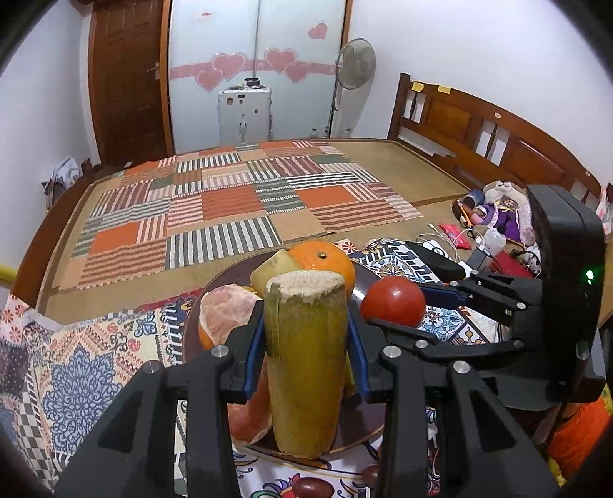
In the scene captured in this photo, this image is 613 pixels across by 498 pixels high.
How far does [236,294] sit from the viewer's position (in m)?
0.136

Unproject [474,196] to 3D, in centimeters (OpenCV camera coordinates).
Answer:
(71.9, -22.2, 80.8)

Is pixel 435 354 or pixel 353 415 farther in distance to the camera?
pixel 353 415

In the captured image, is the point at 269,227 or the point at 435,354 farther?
the point at 269,227

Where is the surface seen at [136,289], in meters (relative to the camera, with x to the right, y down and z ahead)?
(-0.378, 0.091, 0.423)

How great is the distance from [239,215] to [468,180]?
119.9 centimetres

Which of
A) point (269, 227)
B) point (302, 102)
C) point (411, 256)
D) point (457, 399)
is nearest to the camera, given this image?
point (457, 399)

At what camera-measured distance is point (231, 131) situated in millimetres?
1439

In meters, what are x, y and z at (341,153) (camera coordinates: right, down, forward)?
(0.176, -0.476, 1.108)

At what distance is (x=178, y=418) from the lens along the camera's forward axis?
0.131 m

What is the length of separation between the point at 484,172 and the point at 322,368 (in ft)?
4.412

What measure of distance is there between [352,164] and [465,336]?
0.937 m

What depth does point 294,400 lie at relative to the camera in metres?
0.093

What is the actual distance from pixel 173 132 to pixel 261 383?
2.011 metres

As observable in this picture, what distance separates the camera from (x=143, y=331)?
0.605ft

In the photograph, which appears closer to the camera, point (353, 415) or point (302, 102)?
point (353, 415)

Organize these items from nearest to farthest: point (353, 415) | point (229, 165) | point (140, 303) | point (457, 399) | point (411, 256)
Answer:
point (457, 399)
point (353, 415)
point (411, 256)
point (140, 303)
point (229, 165)

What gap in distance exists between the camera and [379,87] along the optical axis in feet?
4.719

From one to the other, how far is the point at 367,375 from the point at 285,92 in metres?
2.116

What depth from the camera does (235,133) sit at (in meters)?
1.454

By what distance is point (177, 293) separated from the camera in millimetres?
434

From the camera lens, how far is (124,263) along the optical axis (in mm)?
469

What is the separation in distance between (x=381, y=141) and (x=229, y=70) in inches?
50.81
